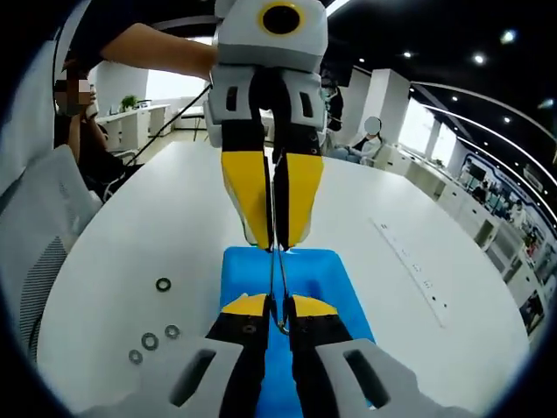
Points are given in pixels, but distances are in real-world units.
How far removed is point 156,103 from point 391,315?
522.0cm

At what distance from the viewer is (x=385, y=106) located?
120.78 inches

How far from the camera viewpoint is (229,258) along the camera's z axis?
0.173m

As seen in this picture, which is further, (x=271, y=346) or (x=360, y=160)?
(x=360, y=160)

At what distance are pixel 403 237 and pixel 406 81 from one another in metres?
4.592

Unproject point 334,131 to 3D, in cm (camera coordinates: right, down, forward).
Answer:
(75.6, -105.3, 226.8)

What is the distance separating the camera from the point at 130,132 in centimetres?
227.4

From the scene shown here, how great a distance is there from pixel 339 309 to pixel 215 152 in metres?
0.560

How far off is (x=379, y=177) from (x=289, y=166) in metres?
0.753

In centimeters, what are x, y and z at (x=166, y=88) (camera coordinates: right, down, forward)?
(-268.7, -290.4, 317.7)

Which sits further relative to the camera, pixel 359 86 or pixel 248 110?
pixel 359 86

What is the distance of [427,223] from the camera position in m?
0.439

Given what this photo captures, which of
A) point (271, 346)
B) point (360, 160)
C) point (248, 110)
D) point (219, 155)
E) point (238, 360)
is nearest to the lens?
point (238, 360)

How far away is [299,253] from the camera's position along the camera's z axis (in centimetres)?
19.1

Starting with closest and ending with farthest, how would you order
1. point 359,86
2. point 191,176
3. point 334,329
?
point 334,329 < point 191,176 < point 359,86

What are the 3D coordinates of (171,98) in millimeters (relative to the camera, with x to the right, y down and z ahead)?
(-2579, -2667, 3342)

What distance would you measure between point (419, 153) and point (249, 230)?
5868 mm

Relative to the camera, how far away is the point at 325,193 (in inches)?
17.60

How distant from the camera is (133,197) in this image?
290 mm

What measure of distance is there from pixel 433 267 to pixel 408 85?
183.55 inches

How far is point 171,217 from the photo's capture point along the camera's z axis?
270mm

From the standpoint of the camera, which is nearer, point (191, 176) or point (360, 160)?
point (191, 176)

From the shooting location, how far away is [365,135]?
2174 millimetres
